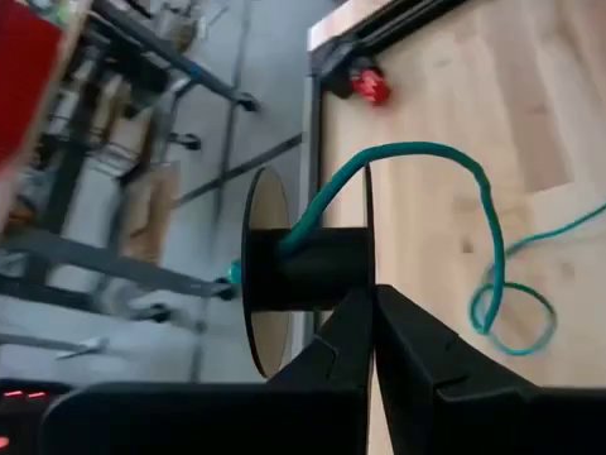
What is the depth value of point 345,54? 0.61 meters
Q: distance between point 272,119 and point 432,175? 1.93 meters
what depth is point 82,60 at 2.35 meters
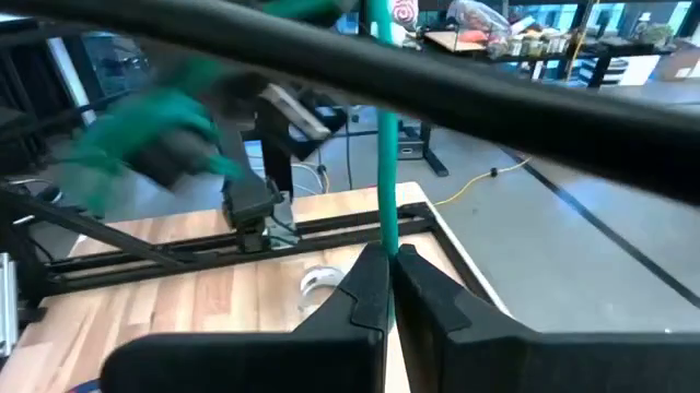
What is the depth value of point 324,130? 0.24 meters
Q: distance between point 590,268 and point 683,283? 0.42 meters
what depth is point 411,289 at 0.08 meters
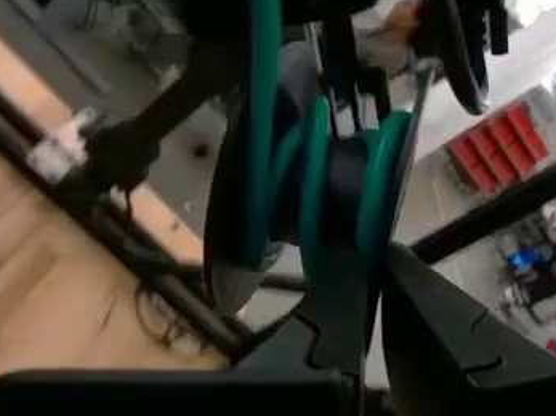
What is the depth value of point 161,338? 0.79 meters
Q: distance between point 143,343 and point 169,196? 1.67 meters
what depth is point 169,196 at 2.38 meters
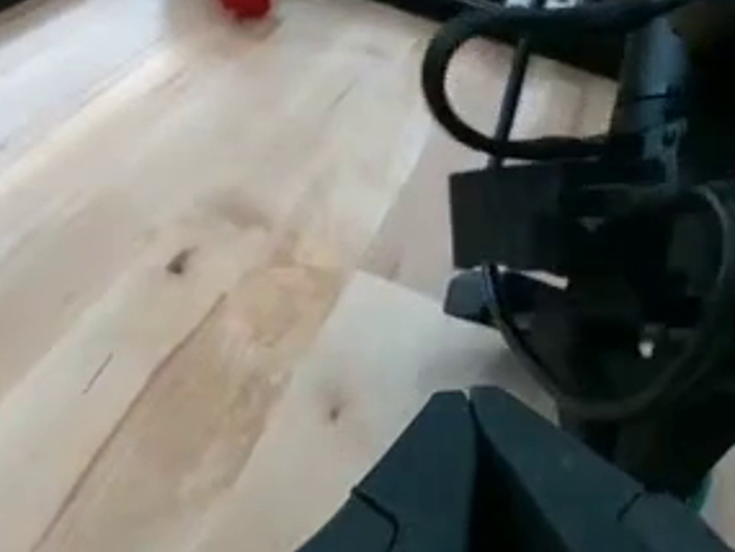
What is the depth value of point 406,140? 0.51 meters
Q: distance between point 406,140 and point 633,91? 0.24 meters
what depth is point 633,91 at 0.28 meters
